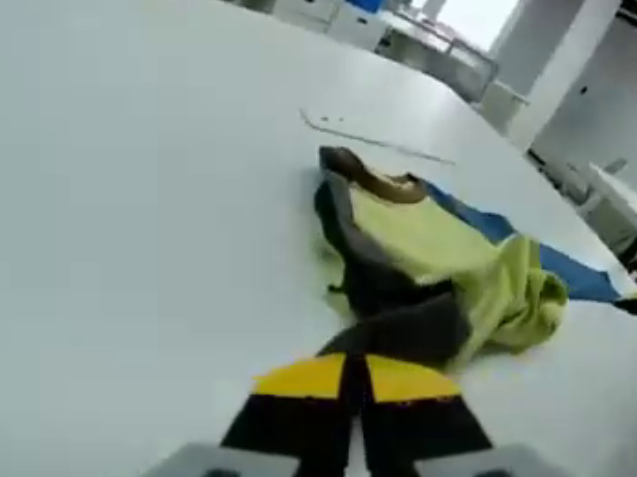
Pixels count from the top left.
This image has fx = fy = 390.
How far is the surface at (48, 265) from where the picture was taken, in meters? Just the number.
0.199
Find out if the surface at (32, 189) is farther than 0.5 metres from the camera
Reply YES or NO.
NO
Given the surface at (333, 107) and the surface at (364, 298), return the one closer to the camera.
surface at (364, 298)
